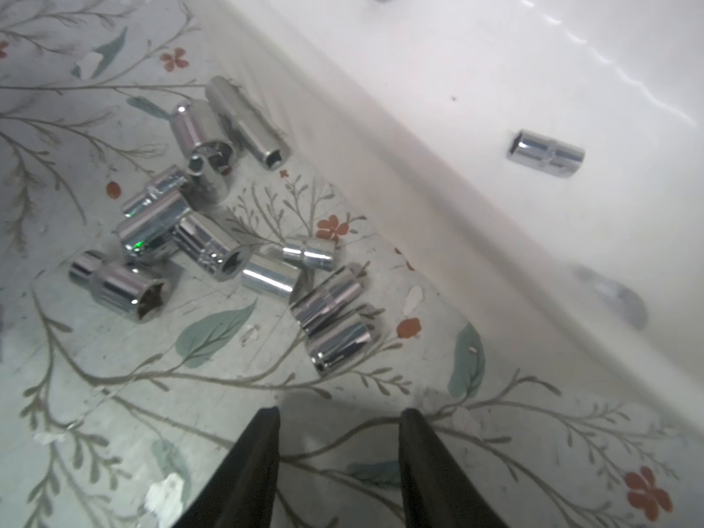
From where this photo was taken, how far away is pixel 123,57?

Pixel 123,57 sits about 14 centimetres away.

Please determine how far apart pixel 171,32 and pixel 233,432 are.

approx 18 centimetres

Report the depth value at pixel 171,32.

The camera is 15 centimetres from pixel 171,32.

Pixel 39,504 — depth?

I'd say 9 centimetres.

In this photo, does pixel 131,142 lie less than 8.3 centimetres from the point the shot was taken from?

no

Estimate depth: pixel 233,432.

The depth is 10 centimetres.

